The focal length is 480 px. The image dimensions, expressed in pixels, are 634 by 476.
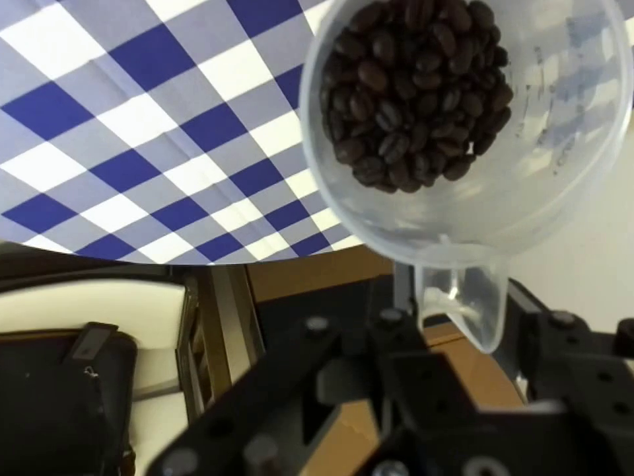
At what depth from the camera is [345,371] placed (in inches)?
4.55

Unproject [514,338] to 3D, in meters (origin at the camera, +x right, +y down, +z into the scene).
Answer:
(0.057, 0.029, 0.136)

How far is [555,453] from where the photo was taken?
0.272 feet

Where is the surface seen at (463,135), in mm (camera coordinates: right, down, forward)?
(50, -35, 162)

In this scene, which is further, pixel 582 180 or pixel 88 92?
pixel 88 92

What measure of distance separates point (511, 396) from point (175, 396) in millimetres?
811

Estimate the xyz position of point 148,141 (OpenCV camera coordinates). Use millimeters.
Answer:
(-138, -80, 412)

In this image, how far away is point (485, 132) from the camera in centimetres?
16.6

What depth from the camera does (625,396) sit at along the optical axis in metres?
0.088

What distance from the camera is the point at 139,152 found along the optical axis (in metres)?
0.420

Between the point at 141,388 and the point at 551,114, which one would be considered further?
the point at 141,388

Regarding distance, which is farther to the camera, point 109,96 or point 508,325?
point 109,96

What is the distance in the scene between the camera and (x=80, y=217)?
465 mm

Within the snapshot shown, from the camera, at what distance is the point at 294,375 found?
0.102m

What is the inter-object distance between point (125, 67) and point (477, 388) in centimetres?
103.4

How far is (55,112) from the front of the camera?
0.367 metres

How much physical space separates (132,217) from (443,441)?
459 mm

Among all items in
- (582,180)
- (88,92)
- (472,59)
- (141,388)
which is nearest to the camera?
(582,180)

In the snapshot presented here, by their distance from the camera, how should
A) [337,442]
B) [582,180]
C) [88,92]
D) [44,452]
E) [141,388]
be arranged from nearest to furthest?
[582,180], [88,92], [44,452], [337,442], [141,388]

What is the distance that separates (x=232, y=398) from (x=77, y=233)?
44.1cm

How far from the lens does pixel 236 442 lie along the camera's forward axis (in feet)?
0.280

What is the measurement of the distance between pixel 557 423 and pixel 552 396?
1.6 cm

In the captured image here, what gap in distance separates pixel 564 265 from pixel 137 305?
2.773 feet
